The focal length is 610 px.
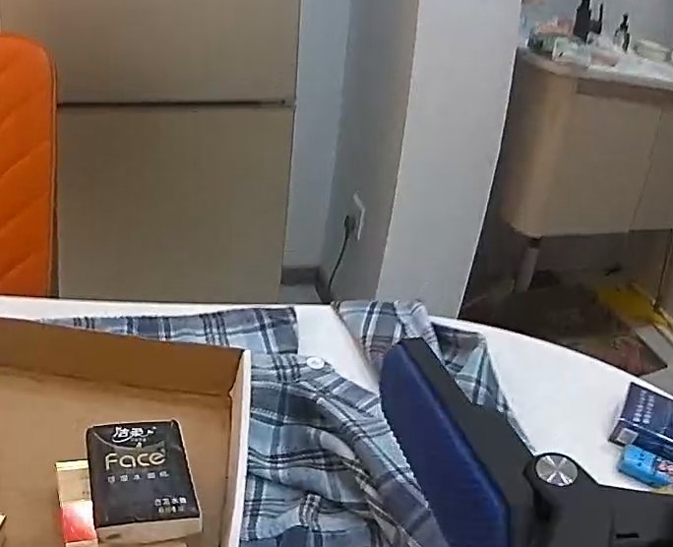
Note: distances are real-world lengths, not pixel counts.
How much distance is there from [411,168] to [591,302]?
1095 millimetres

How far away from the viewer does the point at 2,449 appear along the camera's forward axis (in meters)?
0.30

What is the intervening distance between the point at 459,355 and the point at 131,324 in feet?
0.79

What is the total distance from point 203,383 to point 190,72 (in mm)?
739

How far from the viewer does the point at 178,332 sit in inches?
17.23

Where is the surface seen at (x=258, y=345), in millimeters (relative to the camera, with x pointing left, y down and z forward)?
(56, 53, 441)

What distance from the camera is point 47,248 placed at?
559 millimetres

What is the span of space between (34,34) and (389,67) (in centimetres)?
73.5

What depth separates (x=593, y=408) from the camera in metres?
0.42

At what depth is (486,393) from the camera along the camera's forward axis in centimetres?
39.5

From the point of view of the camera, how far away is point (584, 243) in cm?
204.6

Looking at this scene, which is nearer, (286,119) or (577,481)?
(577,481)

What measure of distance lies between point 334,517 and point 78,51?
87.2 centimetres

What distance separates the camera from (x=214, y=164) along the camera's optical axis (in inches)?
41.68

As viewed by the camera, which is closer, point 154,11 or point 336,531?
point 336,531

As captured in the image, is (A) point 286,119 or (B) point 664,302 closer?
(A) point 286,119

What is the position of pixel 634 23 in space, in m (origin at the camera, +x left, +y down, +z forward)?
(-1.009, -0.726, 1.662)

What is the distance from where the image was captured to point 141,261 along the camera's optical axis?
1.12 metres

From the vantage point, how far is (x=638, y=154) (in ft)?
4.53

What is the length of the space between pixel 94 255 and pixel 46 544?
2.977 feet

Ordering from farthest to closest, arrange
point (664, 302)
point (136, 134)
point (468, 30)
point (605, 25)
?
1. point (664, 302)
2. point (605, 25)
3. point (468, 30)
4. point (136, 134)

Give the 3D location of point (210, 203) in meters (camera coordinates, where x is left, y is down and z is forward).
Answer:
(0.233, -0.130, 1.096)

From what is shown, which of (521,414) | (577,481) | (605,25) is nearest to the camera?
(577,481)
